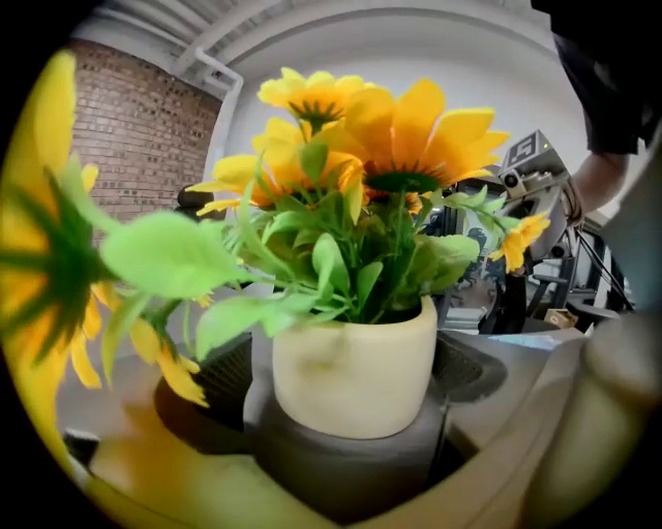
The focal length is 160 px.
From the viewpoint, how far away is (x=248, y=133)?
1001 millimetres

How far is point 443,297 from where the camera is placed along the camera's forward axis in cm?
108.9

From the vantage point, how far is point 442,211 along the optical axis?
1036mm

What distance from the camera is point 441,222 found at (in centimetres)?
105.8
